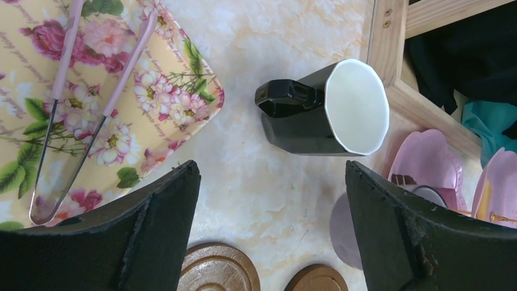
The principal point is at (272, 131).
Prompt: Where does the black mug lie, in centimetres, relative to the point between the gripper's closed fingertips? Use camera axes x right, y forward, z up.
Response: (4.1, 7.5, 3.0)

